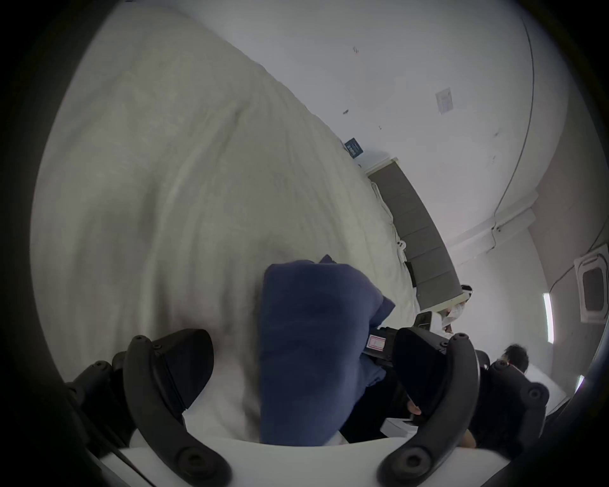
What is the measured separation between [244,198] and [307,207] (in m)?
0.112

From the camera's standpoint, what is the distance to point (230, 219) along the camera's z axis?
128mm

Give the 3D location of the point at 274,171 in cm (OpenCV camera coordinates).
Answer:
(-3.8, -9.1, 21.1)

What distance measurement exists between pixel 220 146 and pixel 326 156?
41.6 cm

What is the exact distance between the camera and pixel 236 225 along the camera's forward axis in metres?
0.131

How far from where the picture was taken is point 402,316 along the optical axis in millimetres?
514

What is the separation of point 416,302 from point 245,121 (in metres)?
1.076

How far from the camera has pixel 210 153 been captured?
0.132 metres

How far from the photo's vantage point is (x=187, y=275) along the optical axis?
0.284 ft

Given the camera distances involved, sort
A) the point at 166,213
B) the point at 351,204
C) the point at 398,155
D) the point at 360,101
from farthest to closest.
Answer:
the point at 398,155 > the point at 360,101 > the point at 351,204 > the point at 166,213

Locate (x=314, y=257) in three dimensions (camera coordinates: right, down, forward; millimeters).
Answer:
(11, 15, 208)

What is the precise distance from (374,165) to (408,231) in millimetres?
712

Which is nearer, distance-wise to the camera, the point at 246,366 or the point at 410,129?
the point at 246,366

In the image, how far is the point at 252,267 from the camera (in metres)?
0.129

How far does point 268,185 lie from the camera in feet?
0.611

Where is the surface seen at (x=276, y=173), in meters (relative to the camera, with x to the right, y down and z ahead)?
(-0.035, -0.088, 0.211)

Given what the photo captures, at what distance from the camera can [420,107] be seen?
90.3 centimetres

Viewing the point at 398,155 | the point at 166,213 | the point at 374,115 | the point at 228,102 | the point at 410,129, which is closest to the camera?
the point at 166,213

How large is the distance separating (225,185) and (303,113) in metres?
0.640

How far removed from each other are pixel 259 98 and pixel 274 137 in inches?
5.14

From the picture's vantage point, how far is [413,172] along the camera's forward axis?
1.549 meters

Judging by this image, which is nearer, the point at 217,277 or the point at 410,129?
the point at 217,277

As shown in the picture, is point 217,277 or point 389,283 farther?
point 389,283
